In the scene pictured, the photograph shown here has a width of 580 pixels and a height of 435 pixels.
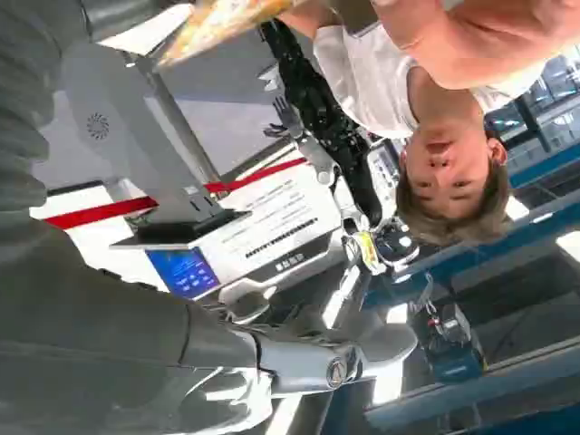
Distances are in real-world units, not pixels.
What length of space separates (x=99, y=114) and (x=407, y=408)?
225.4 centimetres

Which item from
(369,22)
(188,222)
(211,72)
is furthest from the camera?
(211,72)

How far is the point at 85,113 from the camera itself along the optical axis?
1.44 meters

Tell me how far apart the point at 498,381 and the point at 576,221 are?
2.25 metres

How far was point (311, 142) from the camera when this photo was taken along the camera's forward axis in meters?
1.94

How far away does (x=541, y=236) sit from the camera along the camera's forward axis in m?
3.63

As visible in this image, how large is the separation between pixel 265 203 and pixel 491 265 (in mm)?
4472

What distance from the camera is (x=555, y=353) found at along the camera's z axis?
198.1cm

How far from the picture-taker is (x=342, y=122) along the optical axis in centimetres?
204.0

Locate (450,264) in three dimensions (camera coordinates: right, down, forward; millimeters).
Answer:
(1660, 482, 3937)

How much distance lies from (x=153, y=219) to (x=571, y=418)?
205.0cm

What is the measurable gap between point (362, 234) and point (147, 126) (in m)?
1.13

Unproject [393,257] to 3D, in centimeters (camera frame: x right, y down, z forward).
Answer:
(60.5, 23.5, 224.7)

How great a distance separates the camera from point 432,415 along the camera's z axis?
7.443 feet

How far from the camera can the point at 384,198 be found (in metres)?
2.02

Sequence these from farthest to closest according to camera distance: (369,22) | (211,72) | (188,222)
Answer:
(211,72)
(188,222)
(369,22)

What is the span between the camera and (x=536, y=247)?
364.9cm

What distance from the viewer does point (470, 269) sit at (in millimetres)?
3905

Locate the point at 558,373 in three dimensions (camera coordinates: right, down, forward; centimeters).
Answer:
(143.2, 83.5, 198.2)

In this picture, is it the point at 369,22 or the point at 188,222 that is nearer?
the point at 369,22

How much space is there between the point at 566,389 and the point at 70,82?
3034 mm
